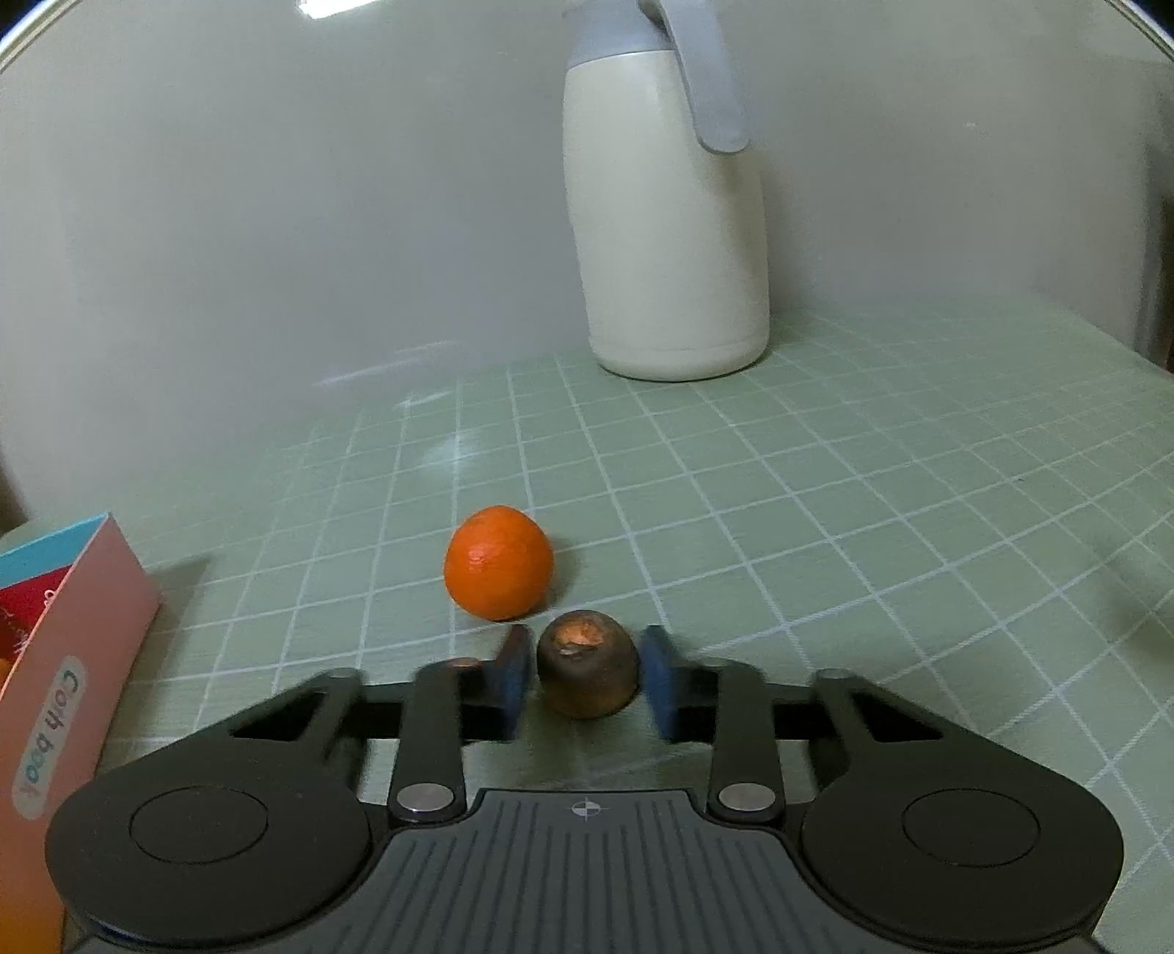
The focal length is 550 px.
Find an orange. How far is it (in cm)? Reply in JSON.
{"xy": [499, 561], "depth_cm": 17.4}
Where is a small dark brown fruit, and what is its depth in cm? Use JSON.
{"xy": [588, 664], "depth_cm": 14.2}
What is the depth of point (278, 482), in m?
0.31
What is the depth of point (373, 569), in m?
0.23
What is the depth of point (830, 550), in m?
0.19
